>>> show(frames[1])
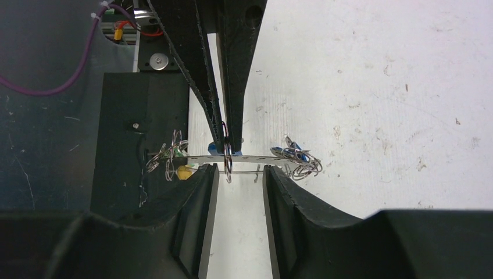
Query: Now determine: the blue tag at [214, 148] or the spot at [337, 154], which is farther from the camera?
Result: The spot at [337, 154]
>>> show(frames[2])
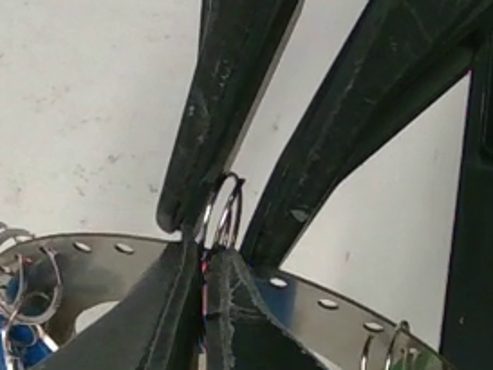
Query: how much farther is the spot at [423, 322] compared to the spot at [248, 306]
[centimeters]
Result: 31.4 cm
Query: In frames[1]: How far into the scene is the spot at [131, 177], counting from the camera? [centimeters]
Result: 36.0 cm
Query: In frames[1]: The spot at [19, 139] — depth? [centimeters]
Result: 37.1 cm
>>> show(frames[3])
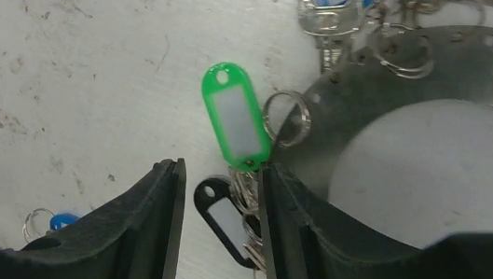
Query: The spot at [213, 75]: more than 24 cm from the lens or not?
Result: No
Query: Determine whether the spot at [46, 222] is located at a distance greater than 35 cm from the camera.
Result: No
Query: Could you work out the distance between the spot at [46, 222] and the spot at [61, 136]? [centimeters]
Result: 5.4 cm
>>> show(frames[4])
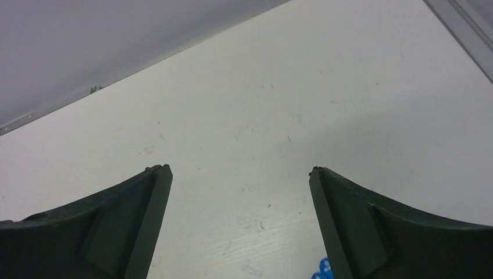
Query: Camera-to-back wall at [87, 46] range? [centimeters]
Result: 53.5 cm
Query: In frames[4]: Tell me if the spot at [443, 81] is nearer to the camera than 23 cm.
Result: No
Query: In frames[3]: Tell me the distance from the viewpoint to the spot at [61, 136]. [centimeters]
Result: 20.5 cm
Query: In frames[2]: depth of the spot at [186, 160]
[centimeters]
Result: 14.6 cm
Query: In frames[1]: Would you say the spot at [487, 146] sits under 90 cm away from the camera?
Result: Yes
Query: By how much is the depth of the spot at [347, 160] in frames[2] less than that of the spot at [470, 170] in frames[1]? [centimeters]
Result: 23.2 cm
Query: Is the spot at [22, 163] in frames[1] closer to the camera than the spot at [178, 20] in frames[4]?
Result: Yes
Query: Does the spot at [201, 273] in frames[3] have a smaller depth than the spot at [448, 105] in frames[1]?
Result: Yes
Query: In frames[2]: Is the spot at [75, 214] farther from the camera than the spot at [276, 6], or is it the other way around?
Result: The spot at [75, 214]
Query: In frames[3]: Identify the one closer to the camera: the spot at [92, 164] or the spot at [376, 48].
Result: The spot at [376, 48]
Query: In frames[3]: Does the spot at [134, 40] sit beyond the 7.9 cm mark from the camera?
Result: Yes
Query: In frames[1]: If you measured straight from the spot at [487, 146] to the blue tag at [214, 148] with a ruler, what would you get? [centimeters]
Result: 45.2 cm
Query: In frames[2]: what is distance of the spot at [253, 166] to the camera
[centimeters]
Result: 47.9 cm
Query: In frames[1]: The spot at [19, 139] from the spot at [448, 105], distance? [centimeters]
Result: 66.1 cm
